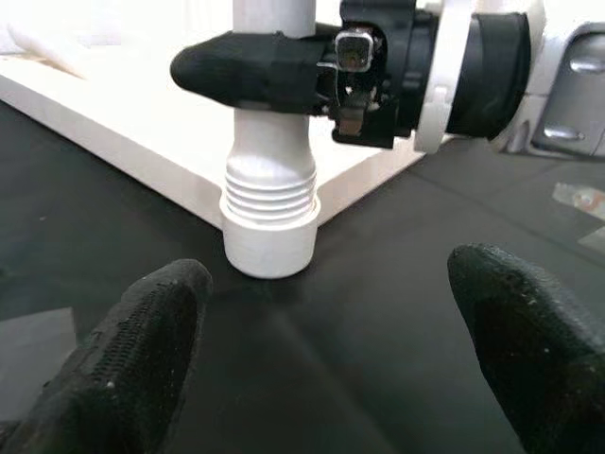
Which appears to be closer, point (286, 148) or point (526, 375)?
point (526, 375)

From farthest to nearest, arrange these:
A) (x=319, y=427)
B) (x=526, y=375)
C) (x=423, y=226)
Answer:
(x=423, y=226) > (x=319, y=427) > (x=526, y=375)

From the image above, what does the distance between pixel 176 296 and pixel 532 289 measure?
71mm

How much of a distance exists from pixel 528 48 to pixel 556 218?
270mm

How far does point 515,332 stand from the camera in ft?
0.238

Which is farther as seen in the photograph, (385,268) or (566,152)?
(385,268)

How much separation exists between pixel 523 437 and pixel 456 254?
0.044m

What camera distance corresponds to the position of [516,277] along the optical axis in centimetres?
7.6

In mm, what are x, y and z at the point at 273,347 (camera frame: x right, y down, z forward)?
(-16, 64, 206)

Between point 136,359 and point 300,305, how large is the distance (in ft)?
0.565

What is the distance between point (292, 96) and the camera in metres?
0.156

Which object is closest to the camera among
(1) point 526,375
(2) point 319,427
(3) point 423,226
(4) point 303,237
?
(1) point 526,375

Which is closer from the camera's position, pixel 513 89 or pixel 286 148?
pixel 513 89

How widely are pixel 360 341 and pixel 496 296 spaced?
0.141 m

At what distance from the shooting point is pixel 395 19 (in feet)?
0.451

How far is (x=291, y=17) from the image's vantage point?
0.158 metres

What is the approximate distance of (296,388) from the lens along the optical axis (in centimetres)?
18.6

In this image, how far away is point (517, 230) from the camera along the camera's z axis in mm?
327

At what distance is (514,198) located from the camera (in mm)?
375

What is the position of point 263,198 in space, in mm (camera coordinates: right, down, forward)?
(-23, -16, 210)

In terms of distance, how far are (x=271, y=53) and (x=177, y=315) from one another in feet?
0.376

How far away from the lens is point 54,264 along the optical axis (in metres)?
0.250

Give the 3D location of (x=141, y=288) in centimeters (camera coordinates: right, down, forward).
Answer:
(-3.4, 1.3, 8.0)
